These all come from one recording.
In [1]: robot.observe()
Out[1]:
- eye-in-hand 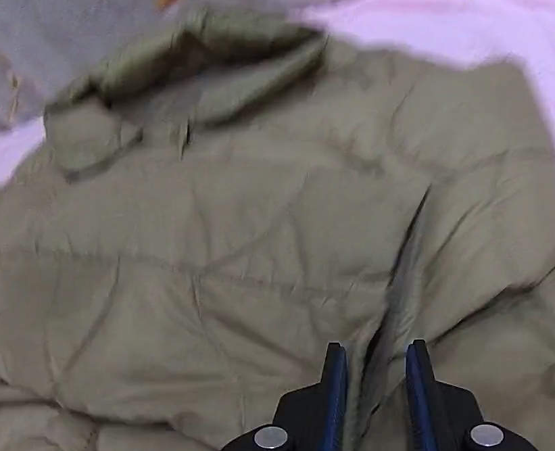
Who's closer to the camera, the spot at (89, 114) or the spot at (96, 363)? the spot at (96, 363)
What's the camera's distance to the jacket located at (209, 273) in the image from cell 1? 16.8 centimetres
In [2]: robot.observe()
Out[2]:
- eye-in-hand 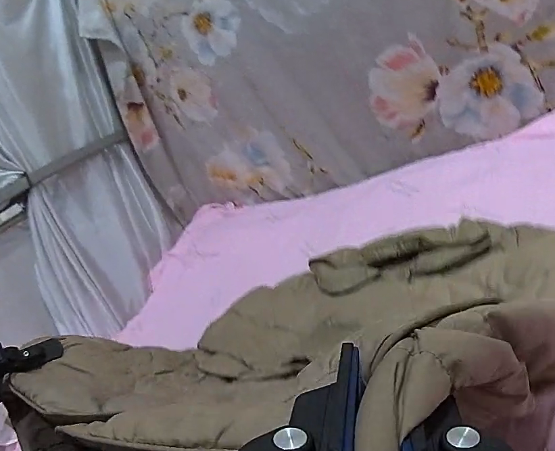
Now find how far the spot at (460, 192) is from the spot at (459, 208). 5.6 centimetres
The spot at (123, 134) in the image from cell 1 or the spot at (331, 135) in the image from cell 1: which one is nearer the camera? the spot at (331, 135) in the image from cell 1
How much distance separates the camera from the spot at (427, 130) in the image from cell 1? 19.2 centimetres
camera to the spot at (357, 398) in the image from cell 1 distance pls 11.2 centimetres
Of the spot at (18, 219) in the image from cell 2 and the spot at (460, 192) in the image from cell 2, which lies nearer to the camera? the spot at (460, 192) in the image from cell 2
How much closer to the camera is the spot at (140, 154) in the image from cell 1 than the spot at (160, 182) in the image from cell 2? 91.6 centimetres
